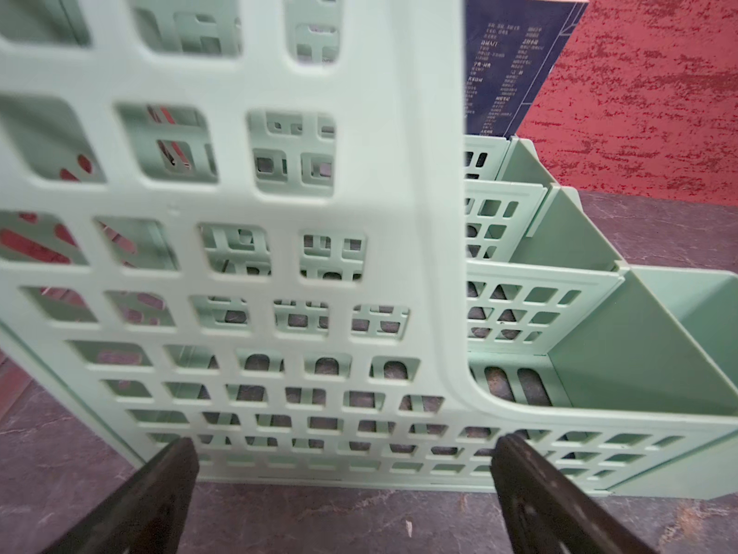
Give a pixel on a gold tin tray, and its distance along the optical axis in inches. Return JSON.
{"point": null, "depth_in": null}

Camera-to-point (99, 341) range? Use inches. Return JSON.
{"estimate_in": 3.3}

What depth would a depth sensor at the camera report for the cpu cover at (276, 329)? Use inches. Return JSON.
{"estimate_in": null}

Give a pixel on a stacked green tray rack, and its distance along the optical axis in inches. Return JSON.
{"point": [241, 287], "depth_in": 2.8}

